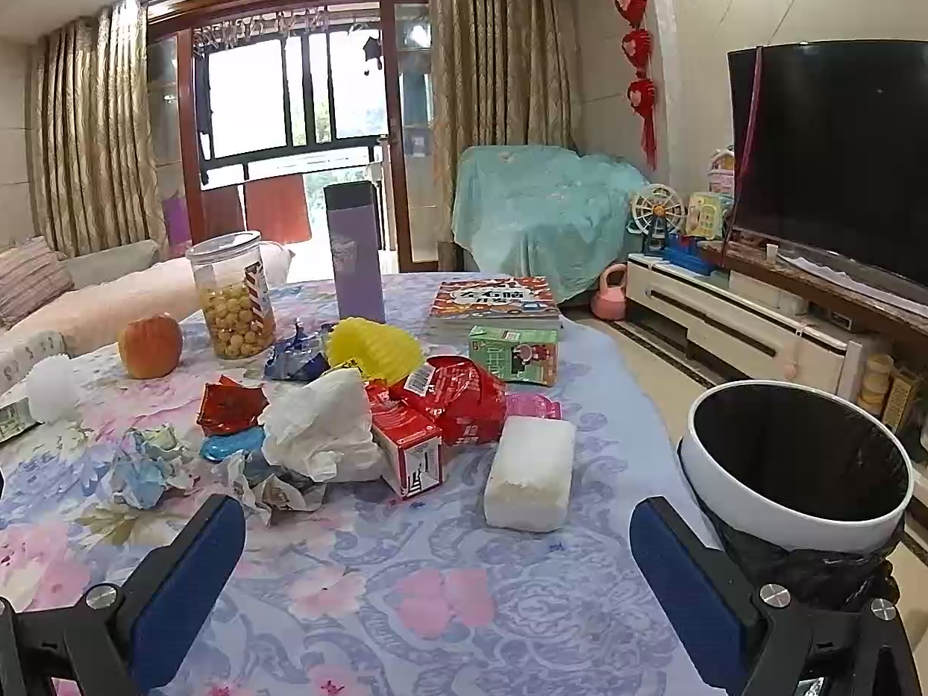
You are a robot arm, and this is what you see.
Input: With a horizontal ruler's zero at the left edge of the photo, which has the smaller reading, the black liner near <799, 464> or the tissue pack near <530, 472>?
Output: the tissue pack
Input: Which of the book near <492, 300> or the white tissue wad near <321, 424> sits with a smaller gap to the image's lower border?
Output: the white tissue wad
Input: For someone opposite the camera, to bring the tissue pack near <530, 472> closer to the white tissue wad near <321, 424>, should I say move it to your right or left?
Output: right
